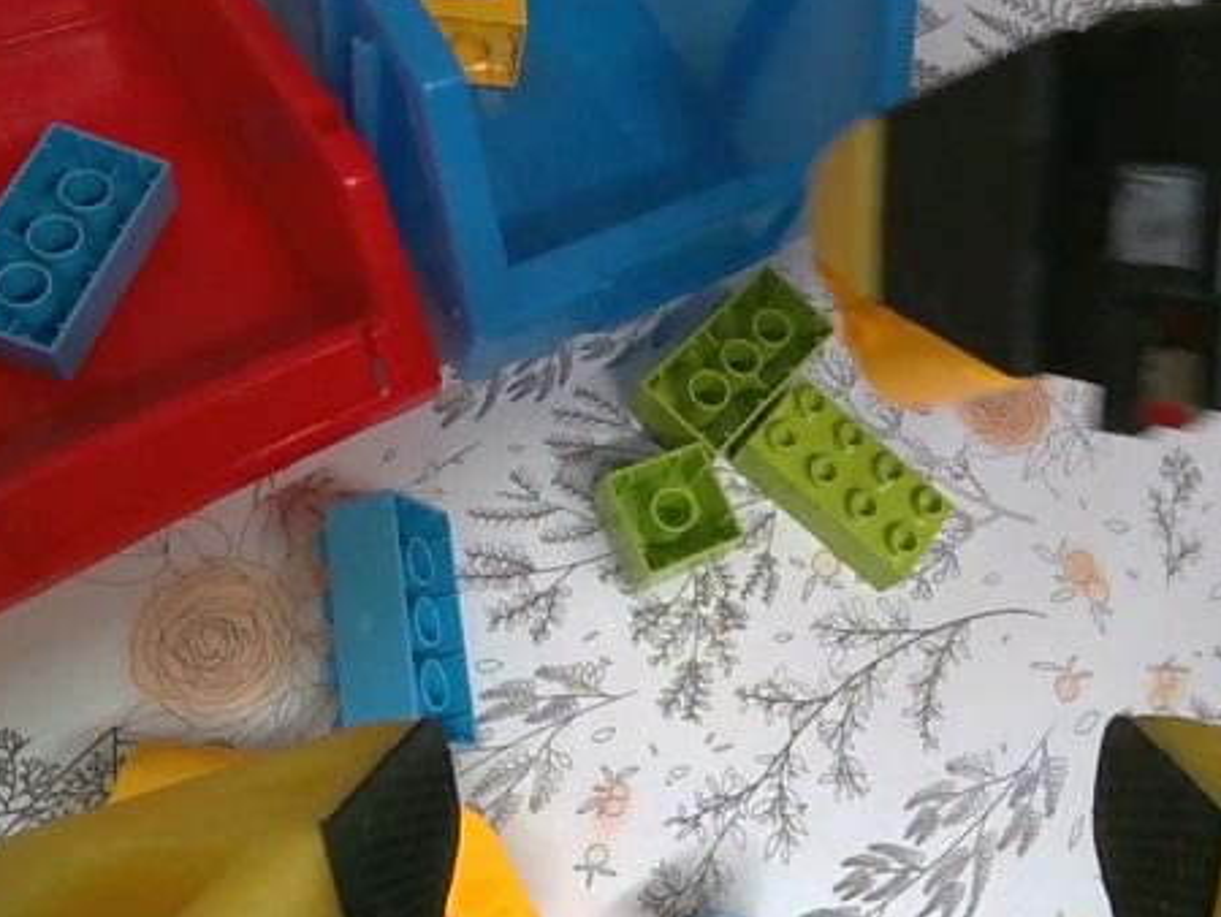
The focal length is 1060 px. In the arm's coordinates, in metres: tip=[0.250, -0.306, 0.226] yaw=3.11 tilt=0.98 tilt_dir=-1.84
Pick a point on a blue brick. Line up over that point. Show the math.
Blue brick: at (397, 609)
Going straight down, the gripper lands at: (520, 873)
Offset right in the image ~ -0.036 m
Offset up in the image ~ 0.058 m
Image right, in the arm's axes = (cos(yaw), sin(yaw)) = (cos(3.11), sin(3.11)) = (-1.000, 0.032)
Image up, in the arm's axes = (-sin(yaw), cos(yaw)) = (-0.032, -1.000)
Move = offset right * image right + offset up * image up = -0.036 * (-1.000, 0.032) + 0.058 * (-0.032, -1.000) = (0.034, -0.059) m
Goal = tip + move = (0.250, -0.306) + (0.034, -0.059) = (0.284, -0.365) m
Length of the move = sqrt(0.034**2 + (-0.059)**2) = 0.068 m
Lined up before the move (within 0.02 m)? 0.068 >= 0.02, so no
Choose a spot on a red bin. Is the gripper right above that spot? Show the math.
Red bin: at (153, 465)
Going straight down, the gripper lands at: (520, 873)
Offset right in the image ~ -0.096 m
Offset up in the image ~ 0.085 m
Image right, in the arm's axes = (cos(yaw), sin(yaw)) = (cos(3.11), sin(3.11)) = (-1.000, 0.032)
Image up, in the arm's axes = (-sin(yaw), cos(yaw)) = (-0.032, -1.000)
Move = offset right * image right + offset up * image up = -0.096 * (-1.000, 0.032) + 0.085 * (-0.032, -1.000) = (0.093, -0.088) m
Goal = tip + move = (0.250, -0.306) + (0.093, -0.088) = (0.343, -0.394) m
Length of the move = sqrt(0.093**2 + (-0.088)**2) = 0.128 m
Lined up (within 0.02 m)? 0.128 >= 0.02, so no
